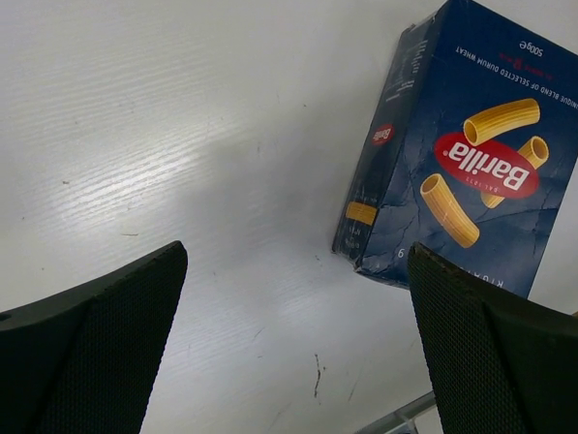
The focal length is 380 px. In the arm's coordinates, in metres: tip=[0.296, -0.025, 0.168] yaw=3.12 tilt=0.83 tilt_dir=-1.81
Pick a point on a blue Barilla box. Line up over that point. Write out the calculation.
Blue Barilla box: pixel (478, 128)
Going straight down, the gripper lands at: (258, 211)
Error right in the image ≈ 0.145 m
Error up in the image ≈ 0.062 m
Image right, in the arm's axes = (cos(yaw), sin(yaw)) = (cos(3.12), sin(3.12)) = (-1.000, 0.022)
Image up, in the arm's axes = (-sin(yaw), cos(yaw)) = (-0.022, -1.000)
Move = error right * image right + error up * image up = 0.145 * (-1.000, 0.022) + 0.062 * (-0.022, -1.000) = (-0.146, -0.059) m
New position = tip + move = (0.296, -0.025) + (-0.146, -0.059) = (0.150, -0.084) m
Length of the move = sqrt((-0.146)^2 + (-0.059)^2) = 0.157 m
Lined up already (within 0.02 m)? 0.157 >= 0.02, so no
